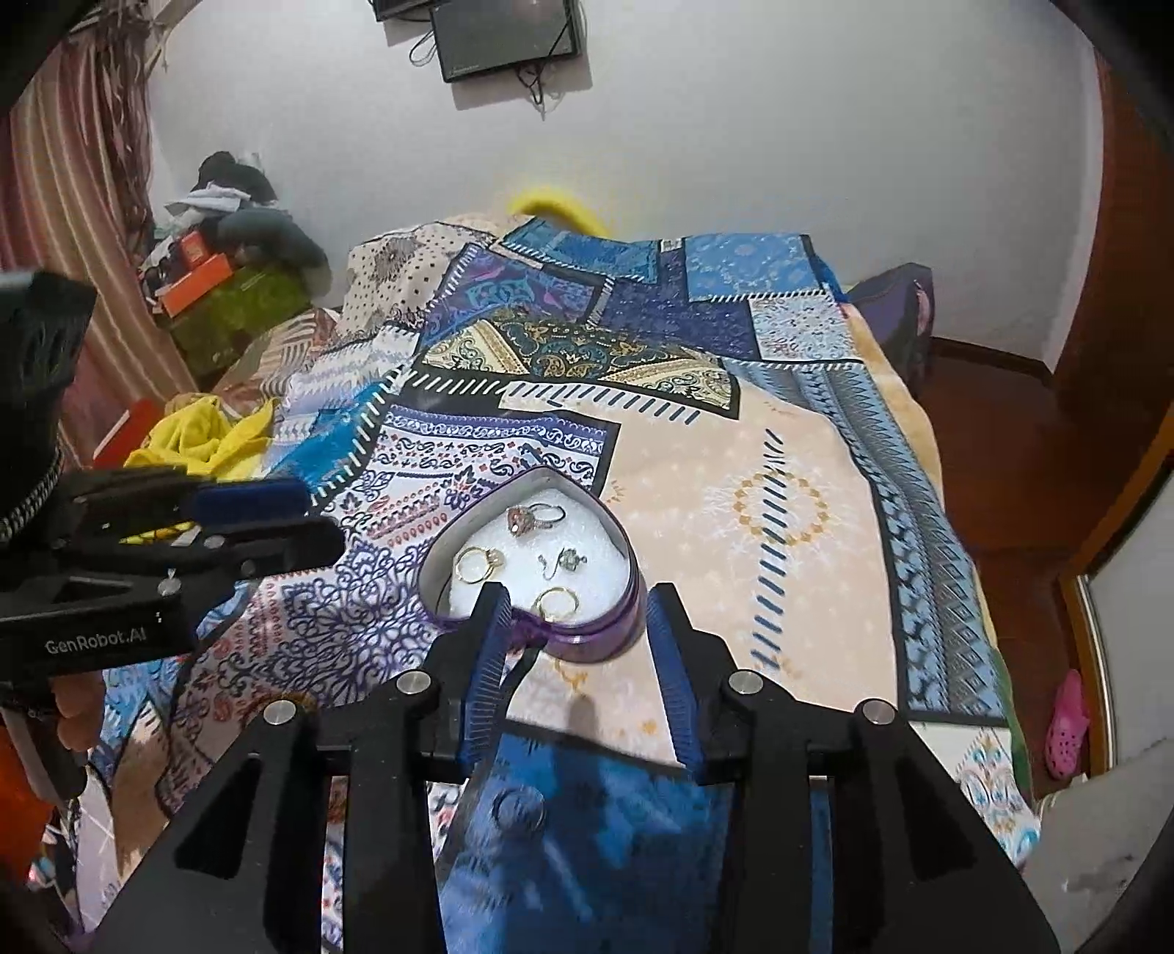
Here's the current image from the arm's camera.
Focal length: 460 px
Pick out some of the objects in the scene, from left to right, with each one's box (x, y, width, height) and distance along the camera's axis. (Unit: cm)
patchwork bedsheet: [65, 219, 973, 709], 27.1 cm
yellow cloth: [125, 396, 150, 85], 54.4 cm
purple heart-shaped box: [418, 467, 228, 196], 18.3 cm
ring: [506, 502, 60, 34], 23.3 cm
dark purple bag: [847, 263, 88, 132], 97.1 cm

